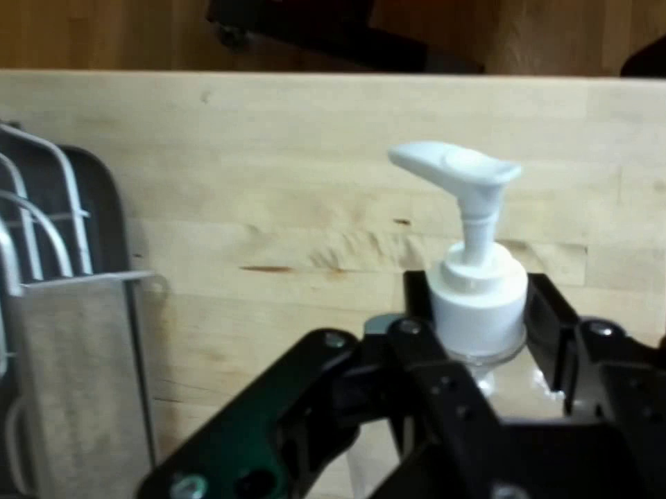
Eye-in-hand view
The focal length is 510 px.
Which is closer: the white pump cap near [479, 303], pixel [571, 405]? pixel [571, 405]
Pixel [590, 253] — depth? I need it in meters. about 0.279 meters
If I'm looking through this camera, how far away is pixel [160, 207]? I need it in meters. about 0.337 meters
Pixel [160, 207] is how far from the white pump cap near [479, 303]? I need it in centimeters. about 25.1 centimeters
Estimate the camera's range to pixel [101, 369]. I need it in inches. about 10.2 inches
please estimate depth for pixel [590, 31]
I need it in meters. about 1.152 meters
